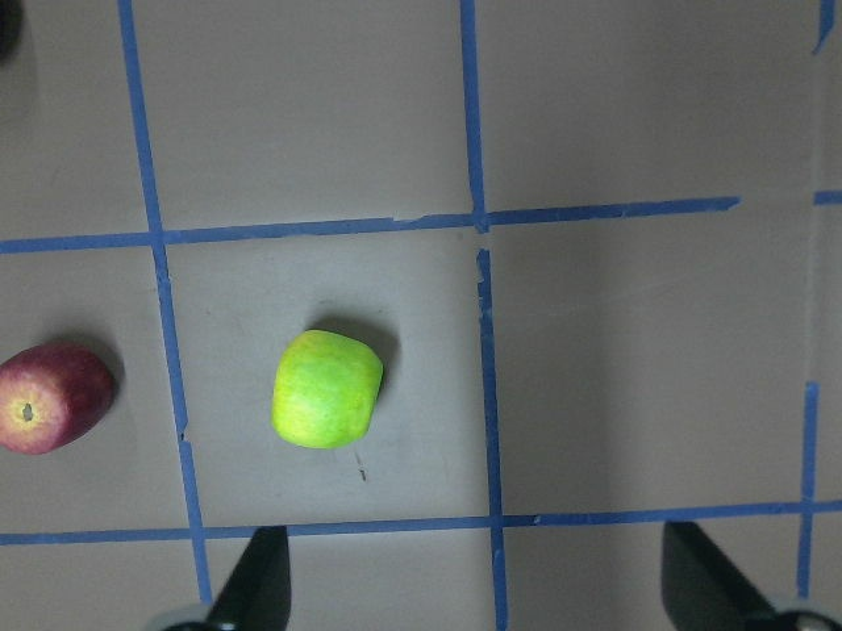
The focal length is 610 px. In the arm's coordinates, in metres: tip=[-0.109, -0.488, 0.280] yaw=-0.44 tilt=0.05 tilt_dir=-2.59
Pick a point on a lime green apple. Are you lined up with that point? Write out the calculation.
Lime green apple: pixel (329, 375)
Spot straight below the gripper: (454, 334)
Offset right in the image ≈ -0.080 m
Offset up in the image ≈ -0.012 m
Image right, in the arm's axes = (cos(yaw), sin(yaw)) = (cos(-0.44), sin(-0.44)) = (0.905, -0.426)
Image up, in the arm's axes = (-sin(yaw), cos(yaw)) = (0.426, 0.905)
Move = offset right · image right + offset up · image up = -0.080 · (0.905, -0.426) + (-0.012) · (0.426, 0.905) = (-0.078, 0.023) m
Target = tip + move = (-0.109, -0.488) + (-0.078, 0.023) = (-0.187, -0.465) m
Distance to move = √((-0.078)² + 0.023²) = 0.081 m
Lined up (within 0.02 m)? 0.081 ≥ 0.02, so no
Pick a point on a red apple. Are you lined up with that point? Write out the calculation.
Red apple: pixel (57, 387)
Spot straight below the gripper: (454, 334)
Offset right in the image ≈ -0.270 m
Offset up in the image ≈ -0.023 m
Image right, in the arm's axes = (cos(yaw), sin(yaw)) = (cos(-0.44), sin(-0.44)) = (0.905, -0.426)
Image up, in the arm's axes = (-sin(yaw), cos(yaw)) = (0.426, 0.905)
Move = offset right · image right + offset up · image up = -0.270 · (0.905, -0.426) + (-0.023) · (0.426, 0.905) = (-0.254, 0.094) m
Target = tip + move = (-0.109, -0.488) + (-0.254, 0.094) = (-0.363, -0.394) m
Distance to move = √((-0.254)² + 0.094²) = 0.271 m
Lined up (within 0.02 m)? 0.271 ≥ 0.02, so no
